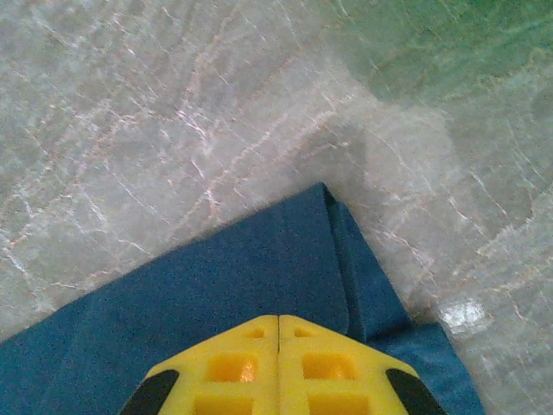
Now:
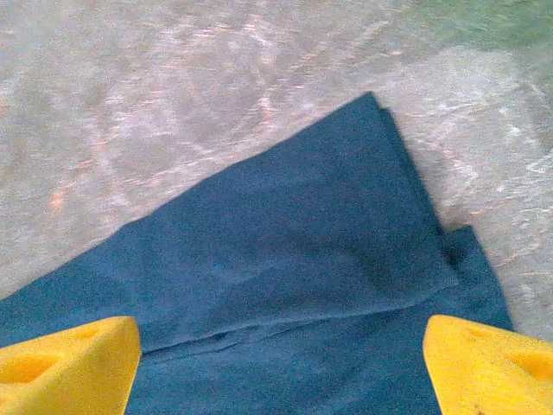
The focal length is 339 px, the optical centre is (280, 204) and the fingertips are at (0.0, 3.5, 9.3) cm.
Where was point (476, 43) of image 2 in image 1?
[420, 136]
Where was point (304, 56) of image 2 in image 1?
[248, 147]
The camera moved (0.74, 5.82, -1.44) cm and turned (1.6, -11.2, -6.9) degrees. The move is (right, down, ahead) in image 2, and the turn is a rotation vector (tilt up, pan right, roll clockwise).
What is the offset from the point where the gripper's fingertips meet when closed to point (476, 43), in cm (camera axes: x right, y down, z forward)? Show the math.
Match in image 1: (420, 136)
Lens distortion: small
Corrected for the turn = (420, 136) rotated by (-1.6, 11.2, 6.9) degrees = (512, 162)
Shift in y = 162 − 43 = 119 px
Pixels from centre = 162 − 204 = -42 px
Depth = (focal length × move down − pixels from centre × move ahead) ÷ shift = (339 × 5.82 − (-42) × (-1.44)) ÷ 119 = (1972.98 − 60.48) ÷ 119 = 1912.5 ÷ 119 = 16.1 cm
Right of the camera ≈ 9.5 cm
Down from the camera ≈ -7.7 cm
From the fingertips = (right, down, depth) − fingertips = (9.5, -7.7, 16.1) − (0.0, 3.5, 9.3) = (9.5, -11.2, 6.8) cm
Between the fingers? no
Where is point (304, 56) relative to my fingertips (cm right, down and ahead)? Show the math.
Match in image 1: (248, 147)
Lens distortion: small
Corrected for the turn = (248, 147) rotated by (-1.6, 11.2, 6.9) degrees = (321, 157)
Shift in y = 157 − 56 = 101 px
Pixels from centre = 157 − 204 = -47 px
Depth = (focal length × move down − pixels from centre × move ahead) ÷ shift = (339 × 5.82 − (-47) × (-1.44)) ÷ 101 = (1972.98 − 67.68) ÷ 101 = 1905.3 ÷ 101 = 18.9 cm
Right of the camera = (x − centre x) × depth ÷ focal length = (304 − 280) × 18.9 ÷ 339 = 1.3 cm
Down from the camera = (y − centre y) × depth ÷ focal length = (56 − 204) × 18.9 ÷ 339 = -8.3 cm
From the fingertips = (right, down, depth) − fingertips = (1.3, -8.3, 18.9) − (0.0, 3.5, 9.3) = (1.3, -11.8, 9.6) cm
Between the fingers? no
